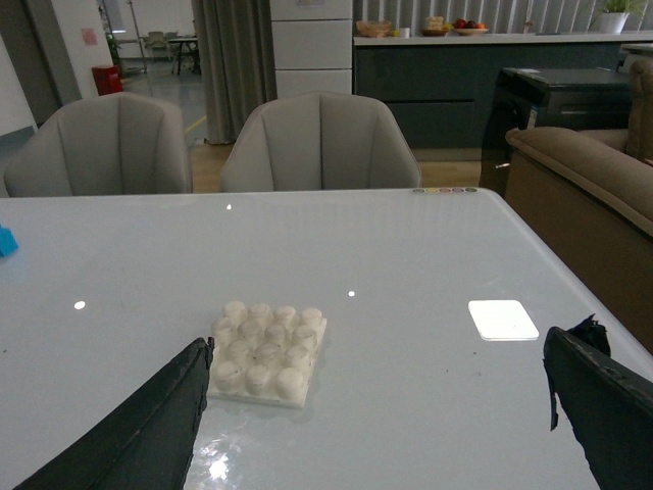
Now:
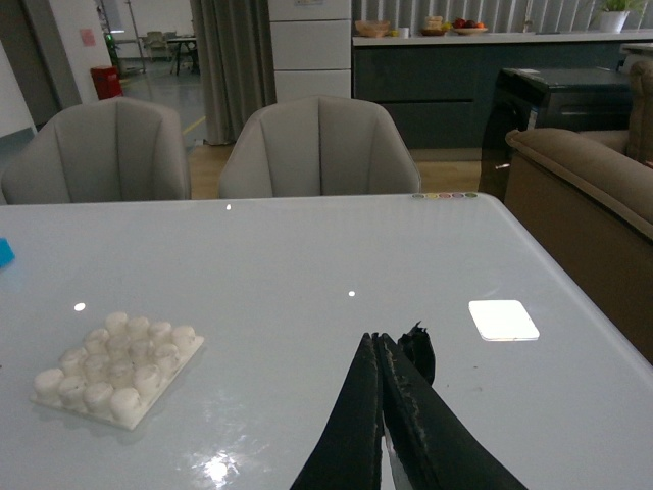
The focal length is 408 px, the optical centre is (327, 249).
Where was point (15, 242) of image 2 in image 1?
[19, 233]
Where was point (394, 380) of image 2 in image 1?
on the gripper
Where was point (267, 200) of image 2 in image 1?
[268, 194]
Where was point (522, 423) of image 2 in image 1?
[522, 407]
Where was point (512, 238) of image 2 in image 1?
[512, 231]
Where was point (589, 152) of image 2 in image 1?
[588, 150]
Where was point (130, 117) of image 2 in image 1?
[132, 113]
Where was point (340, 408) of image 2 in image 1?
on the gripper
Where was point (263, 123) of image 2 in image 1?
[265, 118]
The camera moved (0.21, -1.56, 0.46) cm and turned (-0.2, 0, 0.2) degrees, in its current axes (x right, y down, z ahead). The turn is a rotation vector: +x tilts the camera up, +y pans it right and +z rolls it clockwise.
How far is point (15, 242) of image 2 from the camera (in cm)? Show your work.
Match in image 1: (19, 233)
Lens distortion: small
With the camera's turn undone = (19, 233) rotated by (0.2, 0, -0.2) degrees = (19, 233)
Disparity in y = 233 − 242 = -9 px, too small to triangulate
Depth ≈ 74.2 cm
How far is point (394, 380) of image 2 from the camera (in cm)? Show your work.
Match in image 1: it moves with the camera, so can't triangulate
Depth ≈ 8.0 cm
